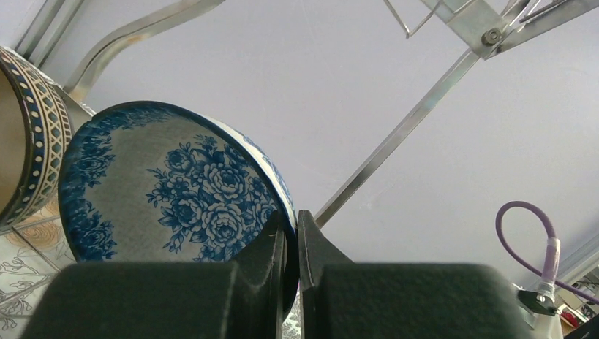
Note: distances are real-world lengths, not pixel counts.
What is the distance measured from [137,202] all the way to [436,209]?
1.912ft

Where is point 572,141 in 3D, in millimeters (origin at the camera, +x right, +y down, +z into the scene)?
(518, -53, 594)

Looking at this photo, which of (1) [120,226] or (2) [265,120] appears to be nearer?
(1) [120,226]

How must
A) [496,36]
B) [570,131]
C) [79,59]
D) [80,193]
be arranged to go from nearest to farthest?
[80,193], [496,36], [79,59], [570,131]

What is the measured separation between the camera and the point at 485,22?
0.234 m

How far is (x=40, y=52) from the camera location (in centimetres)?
46.8

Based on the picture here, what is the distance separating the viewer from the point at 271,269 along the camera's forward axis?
0.076 m

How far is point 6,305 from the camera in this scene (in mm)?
202

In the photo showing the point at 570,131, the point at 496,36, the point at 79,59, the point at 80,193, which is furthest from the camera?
the point at 570,131

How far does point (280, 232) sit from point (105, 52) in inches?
10.80

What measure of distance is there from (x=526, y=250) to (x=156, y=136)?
78.1 centimetres

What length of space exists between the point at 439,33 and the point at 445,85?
1.062 feet

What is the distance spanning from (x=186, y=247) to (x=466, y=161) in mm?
567

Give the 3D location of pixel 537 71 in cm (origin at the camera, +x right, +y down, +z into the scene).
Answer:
(41.7, -17.2, 54.8)

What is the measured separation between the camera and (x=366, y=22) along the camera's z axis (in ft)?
1.656

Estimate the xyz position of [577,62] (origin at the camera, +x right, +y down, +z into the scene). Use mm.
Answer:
(484, -187, 548)

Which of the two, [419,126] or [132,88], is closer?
[132,88]

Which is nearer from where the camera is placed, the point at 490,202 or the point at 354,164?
the point at 354,164

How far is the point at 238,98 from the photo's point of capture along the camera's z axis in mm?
527

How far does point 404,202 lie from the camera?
613 millimetres

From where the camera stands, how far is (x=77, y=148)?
0.145m

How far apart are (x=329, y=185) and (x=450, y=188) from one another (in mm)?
239

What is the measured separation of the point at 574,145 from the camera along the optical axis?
59.7 cm
